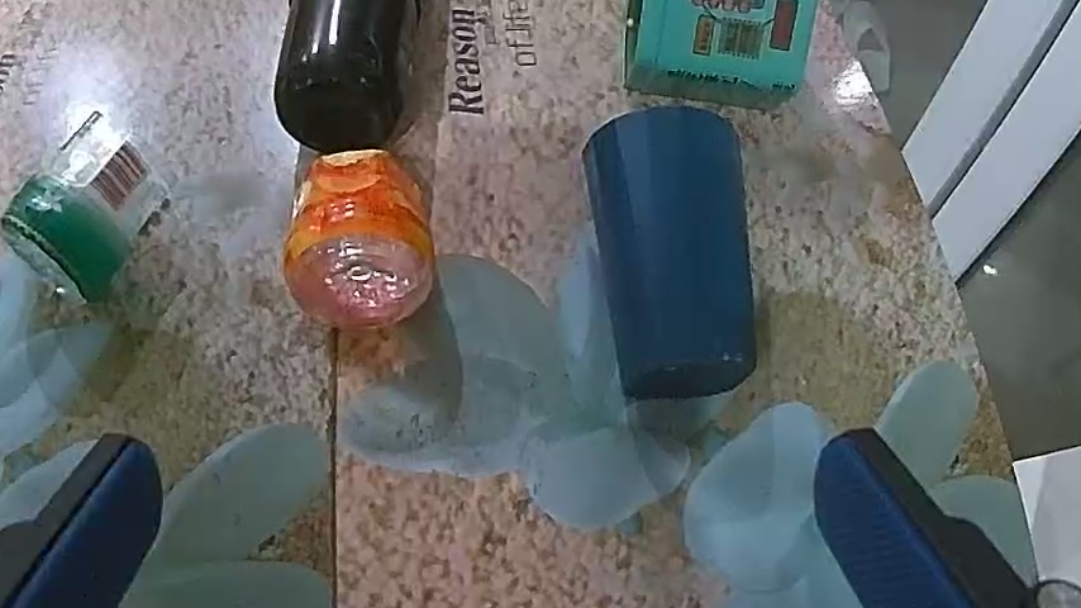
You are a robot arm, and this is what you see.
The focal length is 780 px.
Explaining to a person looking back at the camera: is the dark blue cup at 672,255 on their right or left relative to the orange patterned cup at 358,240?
Left
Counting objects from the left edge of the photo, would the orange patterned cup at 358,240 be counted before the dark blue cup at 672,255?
Yes
